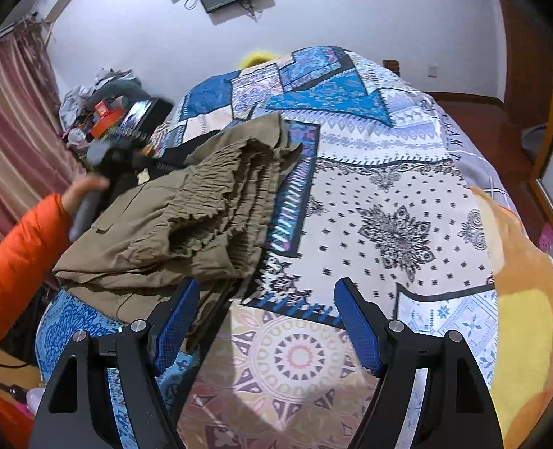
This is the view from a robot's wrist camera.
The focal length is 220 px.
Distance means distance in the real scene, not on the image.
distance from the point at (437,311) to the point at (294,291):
15.4 centimetres
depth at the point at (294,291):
15.1 centimetres
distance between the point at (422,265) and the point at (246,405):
21.8 centimetres
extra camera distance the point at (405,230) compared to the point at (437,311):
7.5 centimetres
